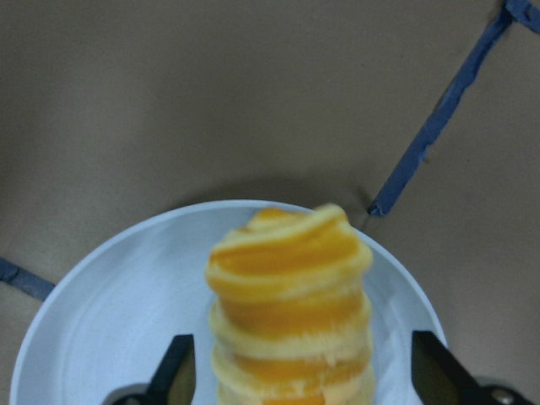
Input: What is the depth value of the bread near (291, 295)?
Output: It's roughly 14.7 cm from the lens.
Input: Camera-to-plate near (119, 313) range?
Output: I'd say 18.6 cm.
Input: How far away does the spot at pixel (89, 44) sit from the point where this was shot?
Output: I'd say 17.6 cm.
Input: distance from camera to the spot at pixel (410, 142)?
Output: Estimated at 19.6 cm.
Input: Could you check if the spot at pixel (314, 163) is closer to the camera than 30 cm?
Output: yes
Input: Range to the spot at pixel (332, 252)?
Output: Around 15.7 cm.
